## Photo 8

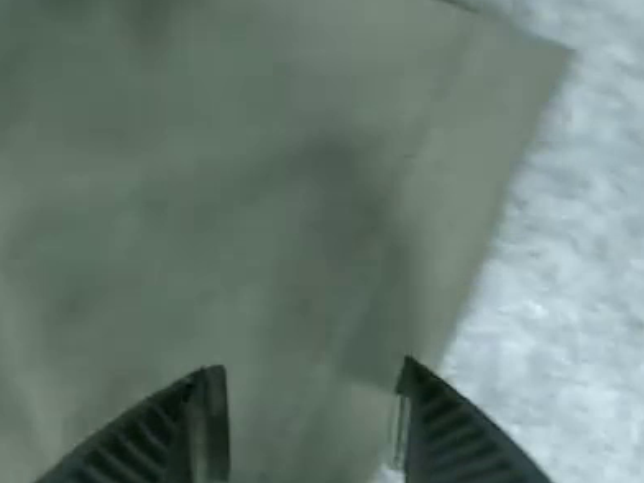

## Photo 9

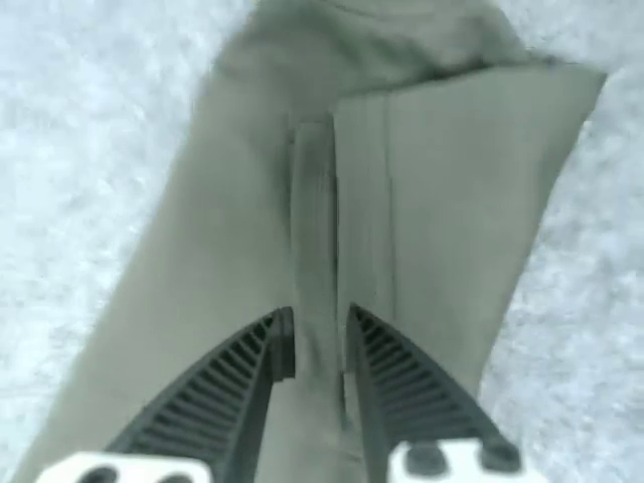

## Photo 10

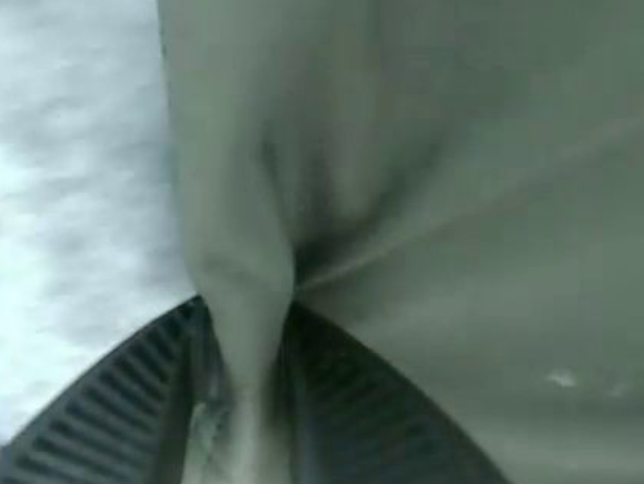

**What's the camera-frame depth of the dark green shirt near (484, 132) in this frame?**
Approximately 4.4 inches.

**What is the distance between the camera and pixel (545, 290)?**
Approximately 4.9 inches.

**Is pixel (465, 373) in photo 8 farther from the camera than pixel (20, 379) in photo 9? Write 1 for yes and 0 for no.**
0

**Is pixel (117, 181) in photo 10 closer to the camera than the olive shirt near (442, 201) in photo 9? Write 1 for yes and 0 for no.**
1

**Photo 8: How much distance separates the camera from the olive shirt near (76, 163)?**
Approximately 5.3 inches.

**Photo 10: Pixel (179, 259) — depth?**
Approximately 4.5 inches.

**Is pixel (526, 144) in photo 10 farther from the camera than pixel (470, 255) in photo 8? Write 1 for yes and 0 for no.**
0

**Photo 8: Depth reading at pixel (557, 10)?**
Approximately 5.2 inches.

